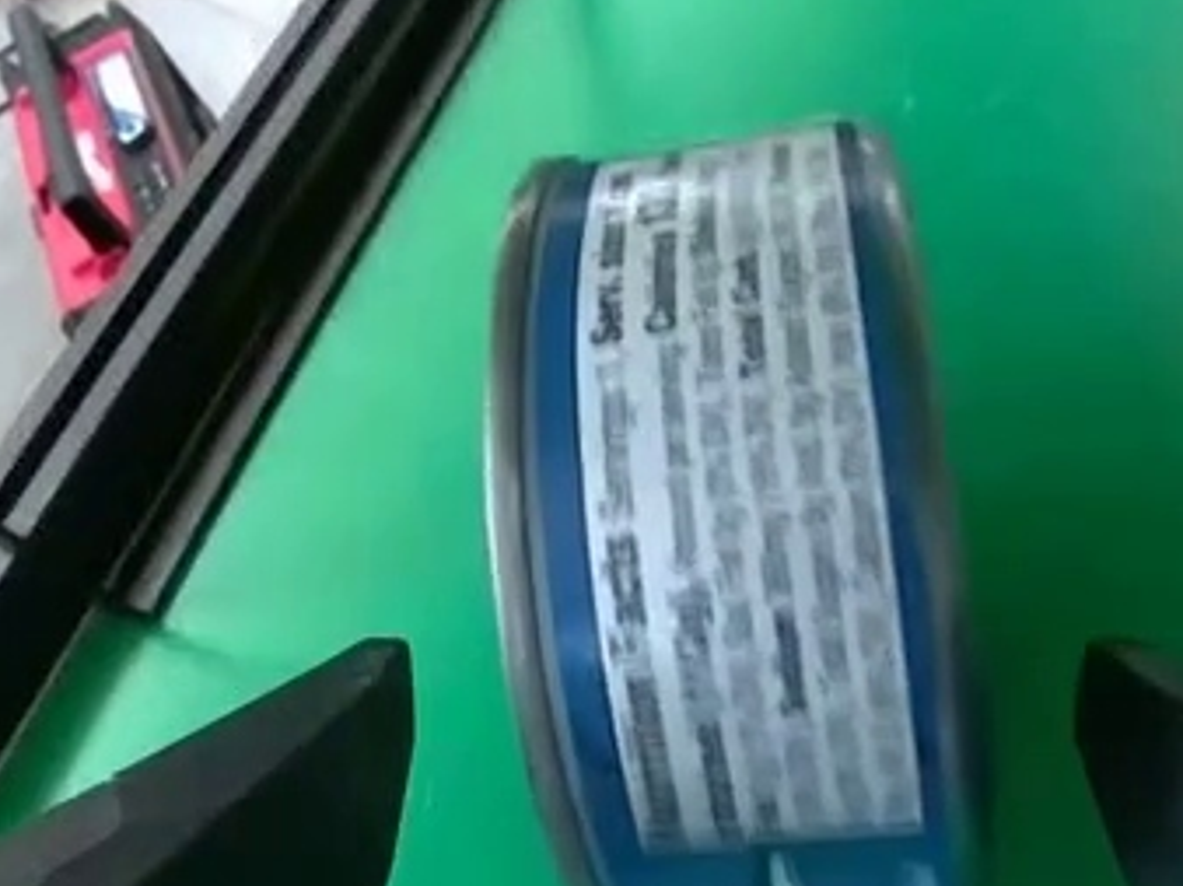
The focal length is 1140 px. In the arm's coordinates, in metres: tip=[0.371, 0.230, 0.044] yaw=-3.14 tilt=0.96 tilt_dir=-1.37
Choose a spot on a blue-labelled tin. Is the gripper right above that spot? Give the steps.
Blue-labelled tin: at (722, 534)
Spot straight below the gripper: (751, 684)
Offset right in the picture: about 0.003 m
Offset up in the picture: about 0.003 m
Picture right, in the arm's axes = (cos(yaw), sin(yaw)) = (cos(-3.14), sin(-3.14)) = (-1.000, -0.002)
Picture up, in the arm's axes = (-sin(yaw), cos(yaw)) = (0.002, -1.000)
Move = offset right * picture right + offset up * picture up = 0.003 * (-1.000, -0.002) + 0.003 * (0.002, -1.000) = (-0.003, -0.003) m
New position = tip + move = (0.371, 0.230) + (-0.003, -0.003) = (0.368, 0.227) m
Distance to move = sqrt((-0.003)^2 + (-0.003)^2) = 0.004 m
Lined up (within 0.02 m)? 0.004 < 0.02, so yes
